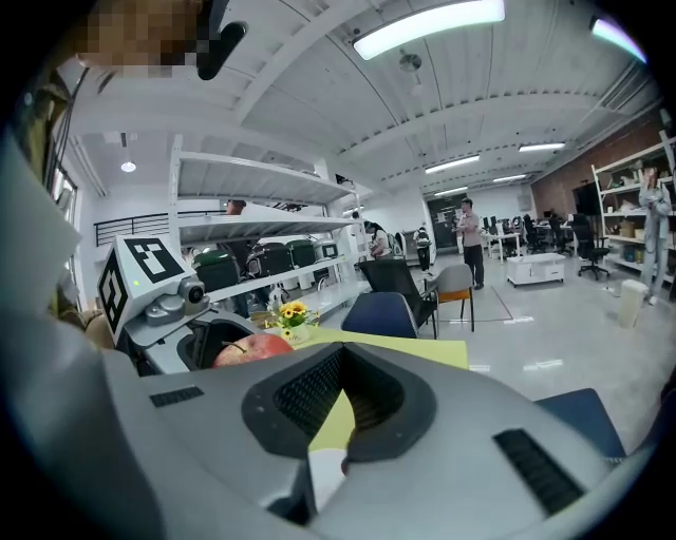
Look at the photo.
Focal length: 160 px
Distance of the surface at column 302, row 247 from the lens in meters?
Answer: 1.44
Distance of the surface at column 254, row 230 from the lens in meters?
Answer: 1.33
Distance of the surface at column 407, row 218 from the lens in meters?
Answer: 4.85
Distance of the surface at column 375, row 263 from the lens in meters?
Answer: 1.28
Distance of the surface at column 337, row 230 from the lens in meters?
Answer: 2.50
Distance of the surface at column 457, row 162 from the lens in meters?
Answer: 2.63
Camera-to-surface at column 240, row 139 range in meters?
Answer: 1.45
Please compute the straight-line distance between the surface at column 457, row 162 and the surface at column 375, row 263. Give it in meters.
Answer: 3.39
